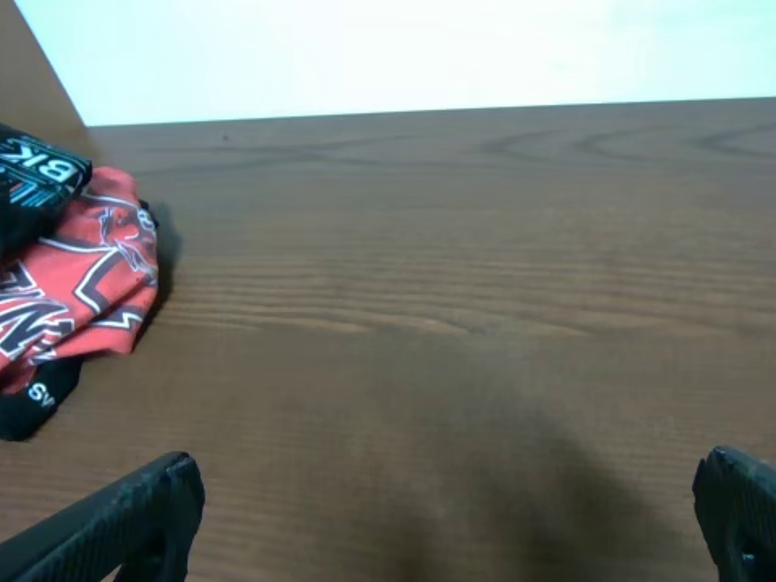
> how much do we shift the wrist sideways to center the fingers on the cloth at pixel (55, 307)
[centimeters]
Left by 24.2 cm
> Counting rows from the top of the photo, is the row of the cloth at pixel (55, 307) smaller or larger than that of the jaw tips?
Smaller
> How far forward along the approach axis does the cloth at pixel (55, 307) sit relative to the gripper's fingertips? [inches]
~8.3 in
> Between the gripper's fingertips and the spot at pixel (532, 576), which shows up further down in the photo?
The spot at pixel (532, 576)
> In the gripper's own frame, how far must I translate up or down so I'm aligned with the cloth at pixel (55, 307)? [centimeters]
Down by 7.8 cm
